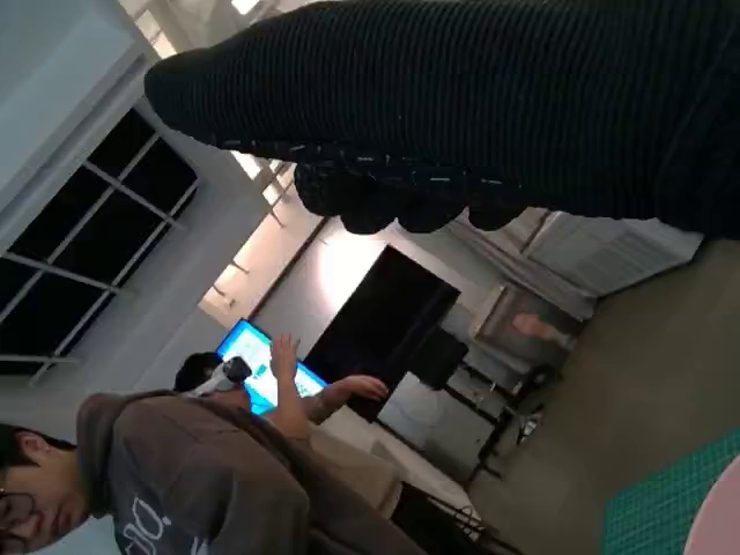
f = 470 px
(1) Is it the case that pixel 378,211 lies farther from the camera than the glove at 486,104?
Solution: yes
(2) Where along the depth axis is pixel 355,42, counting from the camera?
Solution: approx. 72 mm
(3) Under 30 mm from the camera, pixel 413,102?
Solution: no
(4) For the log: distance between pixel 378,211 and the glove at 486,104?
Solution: approx. 57 mm
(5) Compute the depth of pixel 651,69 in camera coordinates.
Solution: approx. 55 mm
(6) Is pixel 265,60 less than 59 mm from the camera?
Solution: no
